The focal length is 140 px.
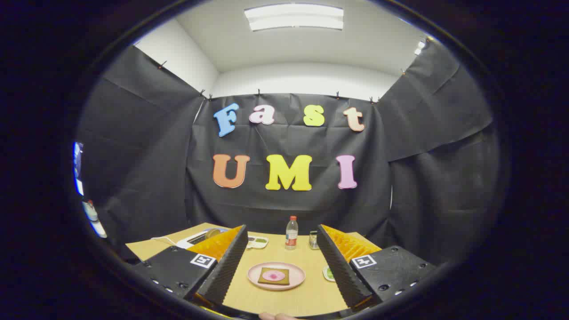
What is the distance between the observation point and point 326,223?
1.015 metres

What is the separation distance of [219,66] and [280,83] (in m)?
1.275

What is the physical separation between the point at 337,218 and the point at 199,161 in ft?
4.231

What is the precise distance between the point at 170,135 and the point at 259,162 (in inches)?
33.69

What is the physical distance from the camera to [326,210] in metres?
1.037

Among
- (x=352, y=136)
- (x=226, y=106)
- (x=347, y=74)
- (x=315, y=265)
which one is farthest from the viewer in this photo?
(x=347, y=74)

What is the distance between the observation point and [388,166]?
1.002 metres

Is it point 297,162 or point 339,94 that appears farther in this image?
point 339,94

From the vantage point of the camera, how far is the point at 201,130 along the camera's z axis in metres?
1.139

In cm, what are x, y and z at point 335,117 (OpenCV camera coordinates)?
(42.2, -47.8, 118.3)

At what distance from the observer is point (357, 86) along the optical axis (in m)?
1.374

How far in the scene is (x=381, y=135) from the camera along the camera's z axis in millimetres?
1066

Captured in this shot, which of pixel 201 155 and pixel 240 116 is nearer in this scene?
pixel 201 155

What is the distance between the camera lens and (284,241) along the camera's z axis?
75.6cm

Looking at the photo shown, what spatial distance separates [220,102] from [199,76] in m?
0.876

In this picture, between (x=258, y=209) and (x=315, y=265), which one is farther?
(x=258, y=209)

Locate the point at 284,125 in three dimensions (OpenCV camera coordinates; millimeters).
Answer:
(-33, -373, 1184)

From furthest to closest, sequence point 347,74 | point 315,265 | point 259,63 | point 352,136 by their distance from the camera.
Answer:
1. point 259,63
2. point 347,74
3. point 352,136
4. point 315,265

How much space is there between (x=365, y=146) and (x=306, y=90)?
90.3 centimetres

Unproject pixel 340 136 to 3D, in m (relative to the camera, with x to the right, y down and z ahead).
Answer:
(0.436, -0.258, 1.137)

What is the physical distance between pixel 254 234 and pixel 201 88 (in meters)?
2.105

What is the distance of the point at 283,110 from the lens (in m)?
1.216

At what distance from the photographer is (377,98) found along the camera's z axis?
3.866 feet
